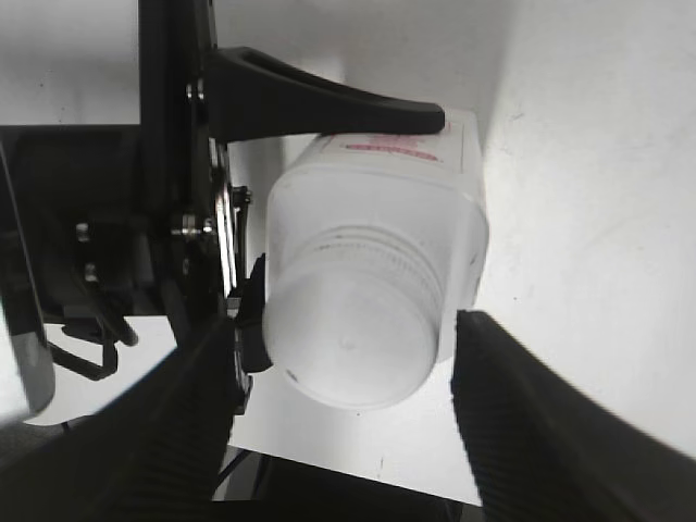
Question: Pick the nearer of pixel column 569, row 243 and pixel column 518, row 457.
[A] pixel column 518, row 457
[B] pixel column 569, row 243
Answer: [A] pixel column 518, row 457

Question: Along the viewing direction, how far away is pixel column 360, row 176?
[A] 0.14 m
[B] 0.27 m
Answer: [A] 0.14 m

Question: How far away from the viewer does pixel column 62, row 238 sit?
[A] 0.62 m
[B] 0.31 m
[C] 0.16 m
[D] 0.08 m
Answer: [C] 0.16 m

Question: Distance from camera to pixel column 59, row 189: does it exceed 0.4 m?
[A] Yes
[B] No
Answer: [B] No

